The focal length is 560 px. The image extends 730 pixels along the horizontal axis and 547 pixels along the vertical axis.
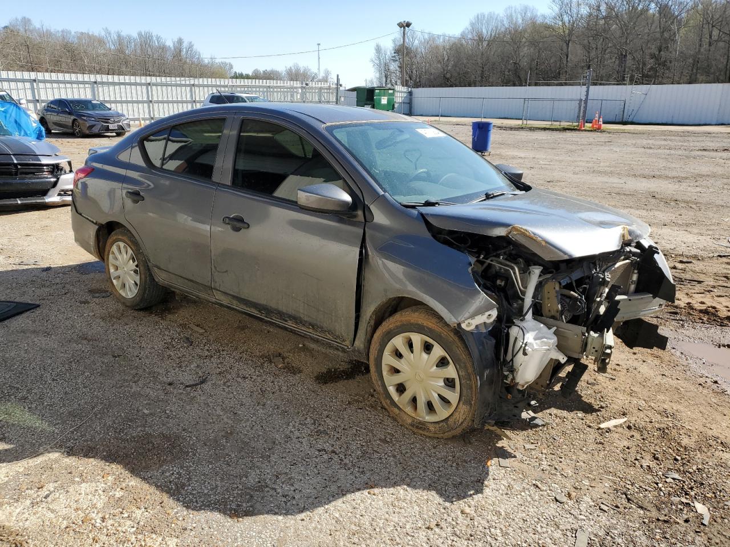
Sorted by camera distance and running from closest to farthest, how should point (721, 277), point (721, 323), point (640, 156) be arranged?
point (721, 323)
point (721, 277)
point (640, 156)

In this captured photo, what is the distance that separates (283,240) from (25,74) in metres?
36.4

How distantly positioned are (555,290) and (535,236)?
1.59 ft

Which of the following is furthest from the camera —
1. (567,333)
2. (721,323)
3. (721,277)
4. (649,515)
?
(721,277)

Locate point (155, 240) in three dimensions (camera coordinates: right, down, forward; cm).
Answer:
(-167, -26, 450)

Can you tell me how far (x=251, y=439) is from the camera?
3.24 m

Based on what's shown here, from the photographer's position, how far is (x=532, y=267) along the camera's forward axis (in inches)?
122

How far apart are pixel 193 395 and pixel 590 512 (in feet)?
8.08

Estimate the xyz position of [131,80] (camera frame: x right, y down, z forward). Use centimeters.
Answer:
(-1493, -1237, 3603)

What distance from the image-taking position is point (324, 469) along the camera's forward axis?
2990mm

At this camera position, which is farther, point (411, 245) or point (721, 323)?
point (721, 323)

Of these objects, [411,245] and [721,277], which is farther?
[721,277]

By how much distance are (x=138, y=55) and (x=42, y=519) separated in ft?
260

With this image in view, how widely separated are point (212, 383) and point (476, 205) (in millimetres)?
2141

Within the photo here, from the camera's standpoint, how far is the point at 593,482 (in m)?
2.93

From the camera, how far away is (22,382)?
3.81m

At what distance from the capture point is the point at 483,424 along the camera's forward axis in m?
3.17

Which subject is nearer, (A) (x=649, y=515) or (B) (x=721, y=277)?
(A) (x=649, y=515)

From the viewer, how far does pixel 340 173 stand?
3506mm

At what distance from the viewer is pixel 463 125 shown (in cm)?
3712

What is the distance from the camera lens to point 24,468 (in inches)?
115

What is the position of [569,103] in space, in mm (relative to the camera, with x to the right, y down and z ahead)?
(16161, -13456, 44562)

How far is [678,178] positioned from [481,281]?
1284 cm
